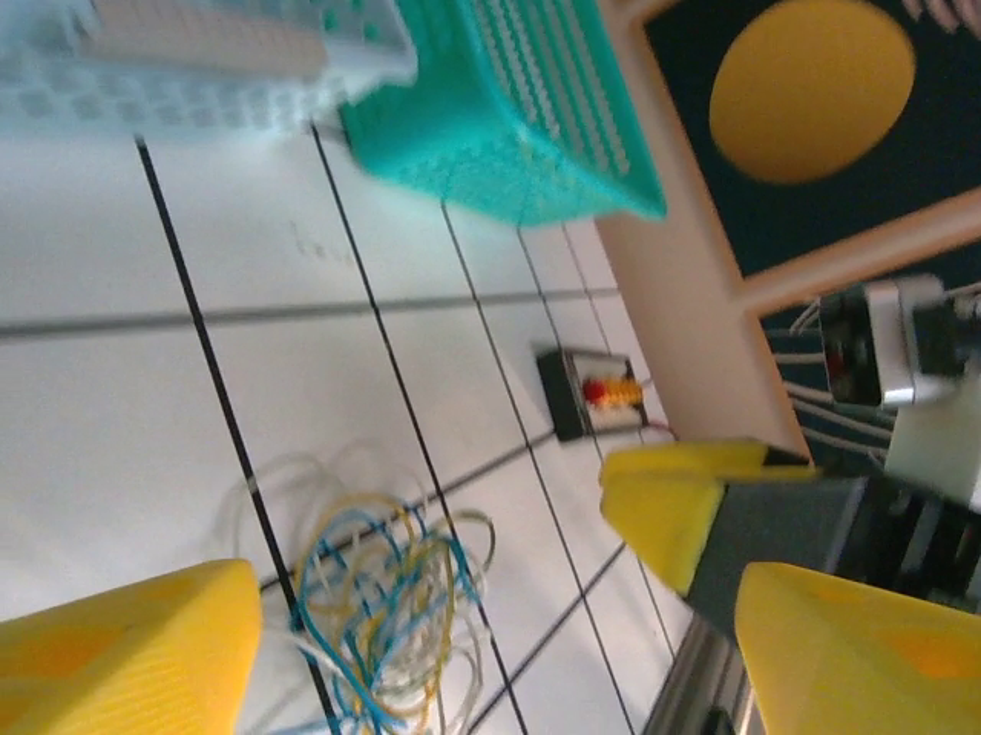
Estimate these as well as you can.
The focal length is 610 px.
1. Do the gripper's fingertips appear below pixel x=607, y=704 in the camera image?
No.
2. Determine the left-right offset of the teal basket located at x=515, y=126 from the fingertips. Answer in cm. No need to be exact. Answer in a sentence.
In the left-right direction, the teal basket located at x=515, y=126 is displaced from the claw by 1 cm right.
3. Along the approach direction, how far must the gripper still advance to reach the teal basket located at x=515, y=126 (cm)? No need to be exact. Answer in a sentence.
To be level with the teal basket located at x=515, y=126, the gripper must still advance 21 cm.
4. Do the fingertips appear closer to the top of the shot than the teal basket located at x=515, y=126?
No.
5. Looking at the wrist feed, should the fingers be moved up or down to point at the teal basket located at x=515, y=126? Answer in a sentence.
As shown by the wrist cam, the gripper reaches the teal basket located at x=515, y=126 in aim by moving up.
